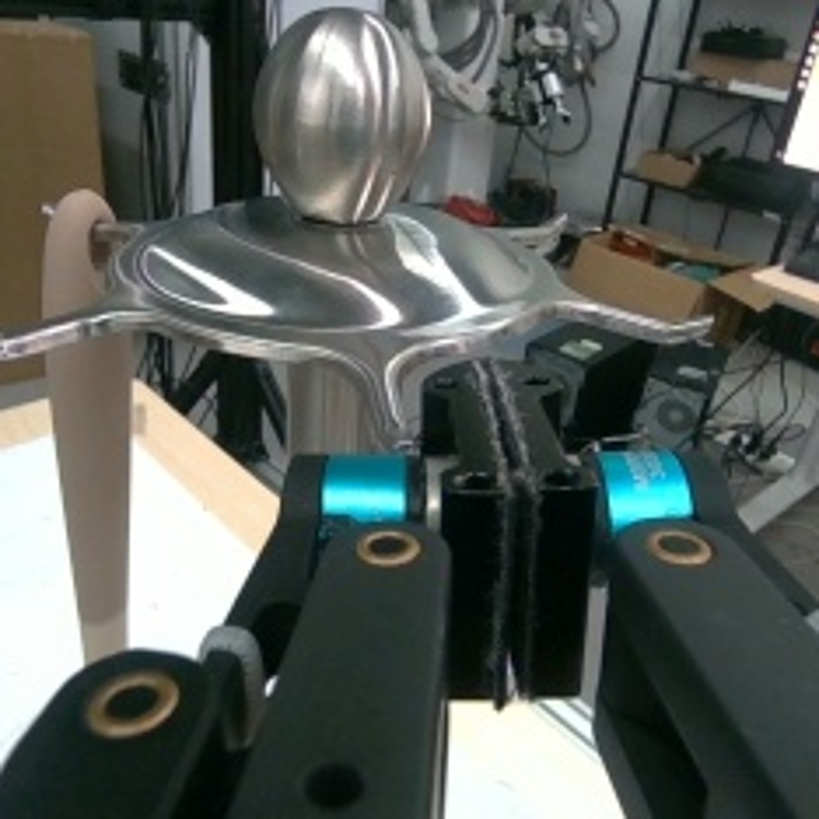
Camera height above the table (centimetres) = 43.8
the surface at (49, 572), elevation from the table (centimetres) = 0.0
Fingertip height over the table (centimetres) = 37.8
